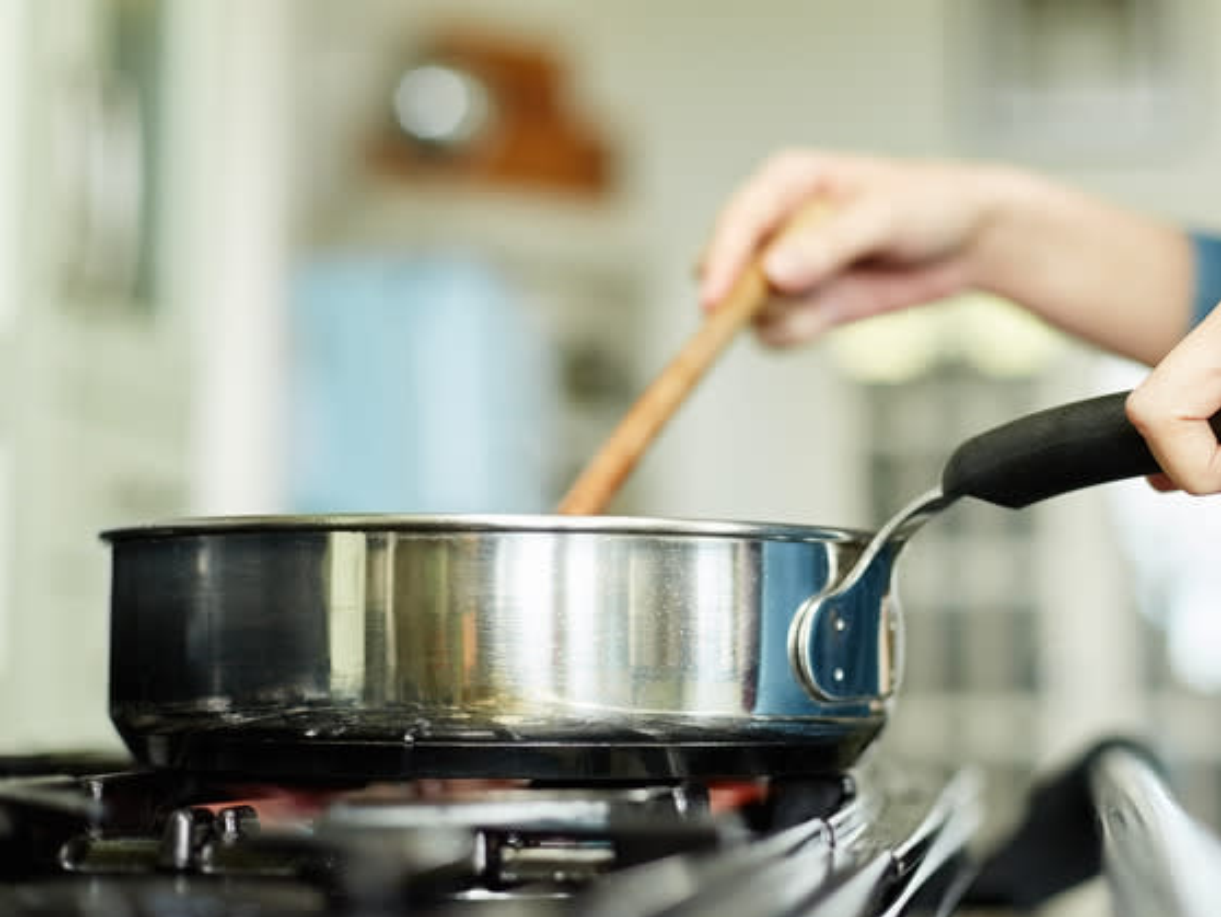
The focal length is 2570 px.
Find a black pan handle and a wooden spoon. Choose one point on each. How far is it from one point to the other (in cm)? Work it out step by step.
Black pan handle: at (1125, 456), depth ≈ 72.6 cm
Wooden spoon: at (677, 379), depth ≈ 97.9 cm
Offset in the image plane ≈ 14.5 cm
Depth offset = 97.9 - 72.6 = 25.3 cm
Total distance = √(offset in the image plane² + depth offset²) = √(14.5² + 25.3²) = 29.2 cm
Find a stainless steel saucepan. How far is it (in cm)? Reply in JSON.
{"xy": [585, 618], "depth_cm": 73.8}
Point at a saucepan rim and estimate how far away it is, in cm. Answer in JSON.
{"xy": [486, 526], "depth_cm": 73.5}
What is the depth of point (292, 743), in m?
0.760
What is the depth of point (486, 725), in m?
0.736
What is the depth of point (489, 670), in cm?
73.6
